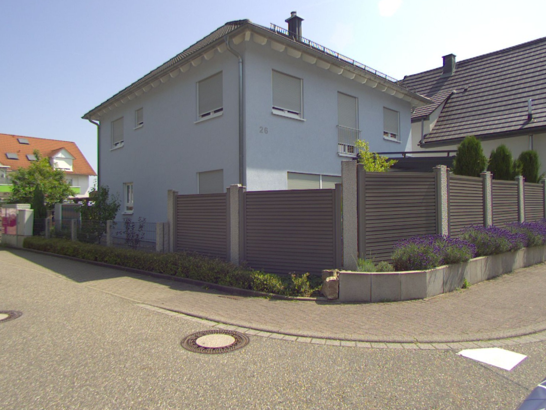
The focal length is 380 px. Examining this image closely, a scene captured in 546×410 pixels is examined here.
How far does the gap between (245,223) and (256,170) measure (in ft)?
11.0

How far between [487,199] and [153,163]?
35.8ft

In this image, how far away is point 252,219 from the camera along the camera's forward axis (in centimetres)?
746

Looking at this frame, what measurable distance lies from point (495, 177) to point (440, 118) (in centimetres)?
1086

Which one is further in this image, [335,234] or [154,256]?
[154,256]

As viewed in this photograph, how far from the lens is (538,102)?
17.9 metres

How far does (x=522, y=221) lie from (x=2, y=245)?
60.3 feet

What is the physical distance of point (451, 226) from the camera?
312 inches

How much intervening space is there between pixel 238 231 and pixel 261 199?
807 mm

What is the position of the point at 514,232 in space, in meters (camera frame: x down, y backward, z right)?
(0.53, -8.10, 4.92)

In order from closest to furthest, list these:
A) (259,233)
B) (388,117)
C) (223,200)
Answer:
(259,233), (223,200), (388,117)

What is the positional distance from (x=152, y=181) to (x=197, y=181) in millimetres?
2985

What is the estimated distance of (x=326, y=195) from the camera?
690 cm

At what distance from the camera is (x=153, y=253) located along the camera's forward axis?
8739 mm

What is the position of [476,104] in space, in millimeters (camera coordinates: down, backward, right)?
(-5001, -20207, 10435)

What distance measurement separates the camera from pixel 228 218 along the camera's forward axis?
7.75 metres

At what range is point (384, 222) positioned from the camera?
23.1 feet

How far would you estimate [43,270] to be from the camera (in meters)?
9.00

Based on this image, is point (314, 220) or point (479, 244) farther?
point (479, 244)

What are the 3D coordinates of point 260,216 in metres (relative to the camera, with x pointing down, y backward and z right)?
(0.21, -7.40, -0.27)

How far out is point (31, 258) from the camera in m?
11.5

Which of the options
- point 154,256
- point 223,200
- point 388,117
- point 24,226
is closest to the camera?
point 223,200
